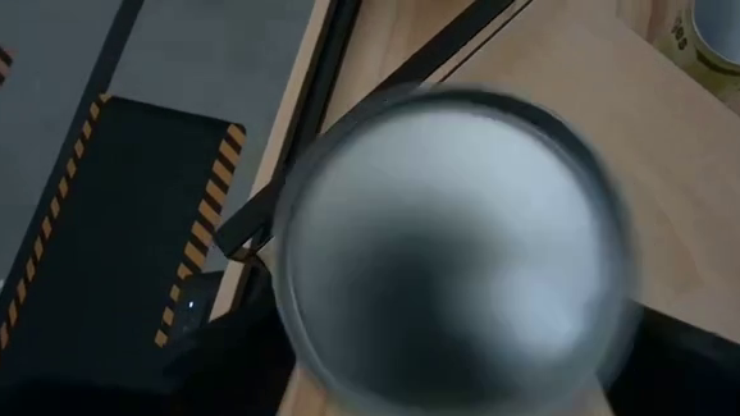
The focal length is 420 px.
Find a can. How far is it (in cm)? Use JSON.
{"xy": [455, 256], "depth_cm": 7.3}
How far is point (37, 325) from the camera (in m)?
1.159
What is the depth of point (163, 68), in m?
1.306
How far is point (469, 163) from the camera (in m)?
0.075
